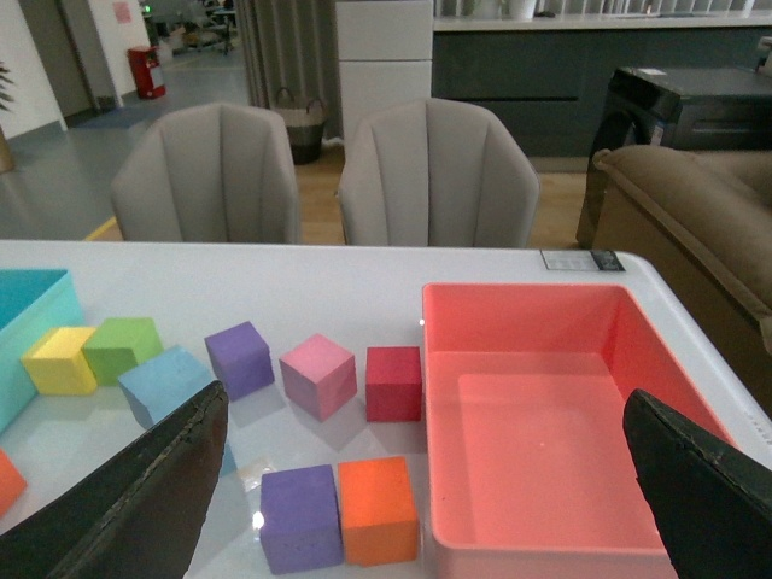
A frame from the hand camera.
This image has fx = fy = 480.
the orange block near 379,515 distance (gripper tips) ... 32.2 centimetres.
